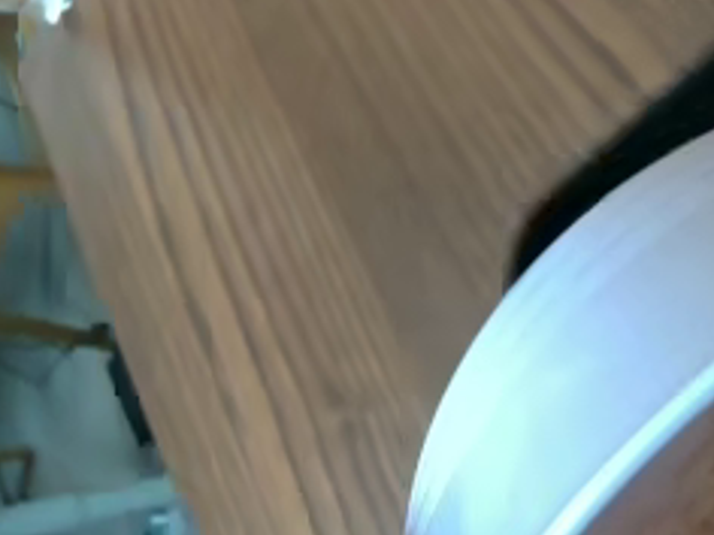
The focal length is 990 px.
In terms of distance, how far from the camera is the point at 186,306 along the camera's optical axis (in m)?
0.401

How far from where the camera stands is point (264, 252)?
362mm

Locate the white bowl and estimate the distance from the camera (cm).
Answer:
(648, 294), 8.3 cm

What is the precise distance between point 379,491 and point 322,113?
12.9 centimetres

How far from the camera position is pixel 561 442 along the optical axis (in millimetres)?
77

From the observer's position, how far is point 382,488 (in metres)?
0.324

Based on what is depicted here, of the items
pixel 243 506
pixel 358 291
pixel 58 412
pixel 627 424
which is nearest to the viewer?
pixel 627 424

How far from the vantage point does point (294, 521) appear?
35.7cm

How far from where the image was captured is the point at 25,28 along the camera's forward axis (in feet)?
1.608

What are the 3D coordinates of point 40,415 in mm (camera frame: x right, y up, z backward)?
(-757, -357, -2405)

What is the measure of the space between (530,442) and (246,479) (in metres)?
0.307

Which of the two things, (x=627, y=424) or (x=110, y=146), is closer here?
(x=627, y=424)

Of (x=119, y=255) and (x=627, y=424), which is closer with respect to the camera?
(x=627, y=424)

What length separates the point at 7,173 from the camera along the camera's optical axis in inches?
66.15

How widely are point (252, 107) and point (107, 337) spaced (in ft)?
6.051

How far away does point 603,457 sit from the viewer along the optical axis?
0.227ft

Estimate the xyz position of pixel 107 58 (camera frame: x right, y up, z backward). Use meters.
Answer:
(-0.108, 0.091, -0.435)

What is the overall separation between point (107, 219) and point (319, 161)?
0.459 ft
